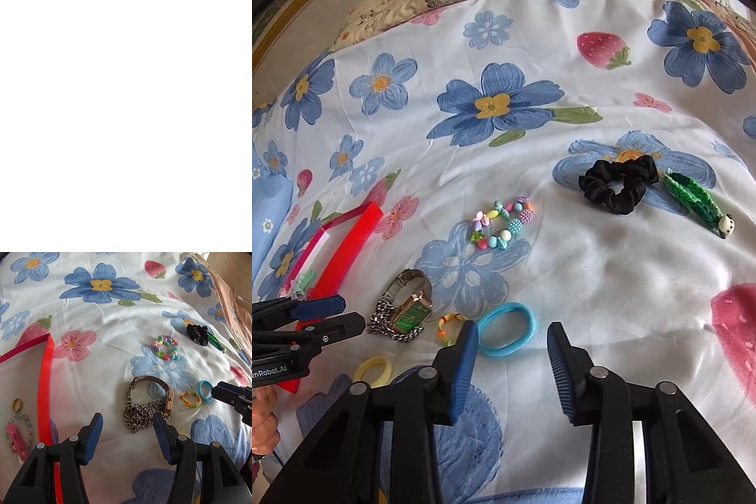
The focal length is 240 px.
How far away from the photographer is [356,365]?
159 mm

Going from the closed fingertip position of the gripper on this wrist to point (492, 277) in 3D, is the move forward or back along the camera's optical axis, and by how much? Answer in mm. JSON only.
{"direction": "forward", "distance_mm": 59}

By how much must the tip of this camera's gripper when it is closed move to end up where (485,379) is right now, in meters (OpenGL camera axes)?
(-0.016, -0.032, -0.001)

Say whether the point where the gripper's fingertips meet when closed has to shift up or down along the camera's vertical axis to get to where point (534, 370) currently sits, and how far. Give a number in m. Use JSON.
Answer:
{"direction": "down", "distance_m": 0.025}

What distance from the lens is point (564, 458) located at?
8.2 cm

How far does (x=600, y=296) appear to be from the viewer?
0.477 feet

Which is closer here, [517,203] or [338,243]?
[517,203]

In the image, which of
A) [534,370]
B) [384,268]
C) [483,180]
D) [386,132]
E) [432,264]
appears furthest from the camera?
[386,132]

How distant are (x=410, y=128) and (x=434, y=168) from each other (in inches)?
9.72

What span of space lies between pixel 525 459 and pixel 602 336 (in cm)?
8.3

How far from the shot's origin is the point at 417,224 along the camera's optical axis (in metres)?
0.27

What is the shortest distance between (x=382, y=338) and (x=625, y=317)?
188mm

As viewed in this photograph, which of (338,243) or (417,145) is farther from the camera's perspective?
(417,145)

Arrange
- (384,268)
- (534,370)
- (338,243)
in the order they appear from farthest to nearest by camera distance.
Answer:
1. (338,243)
2. (384,268)
3. (534,370)

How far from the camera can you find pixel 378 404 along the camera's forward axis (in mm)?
60

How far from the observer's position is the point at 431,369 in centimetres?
7.6

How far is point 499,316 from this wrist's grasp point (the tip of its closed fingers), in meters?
0.03

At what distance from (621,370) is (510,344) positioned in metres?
0.07

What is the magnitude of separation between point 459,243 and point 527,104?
33.6cm

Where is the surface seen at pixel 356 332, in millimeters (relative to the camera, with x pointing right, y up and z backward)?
(-117, -61, -155)

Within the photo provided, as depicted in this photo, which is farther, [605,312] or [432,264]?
[432,264]

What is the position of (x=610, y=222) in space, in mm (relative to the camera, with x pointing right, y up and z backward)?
(84, 24, -177)

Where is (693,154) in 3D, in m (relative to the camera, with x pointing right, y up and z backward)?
(0.231, 0.125, -0.206)

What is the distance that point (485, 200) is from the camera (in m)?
0.25

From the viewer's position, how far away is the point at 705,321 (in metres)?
0.10

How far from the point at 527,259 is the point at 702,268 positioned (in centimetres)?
13.9

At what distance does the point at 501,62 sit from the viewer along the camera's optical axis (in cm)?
39.9
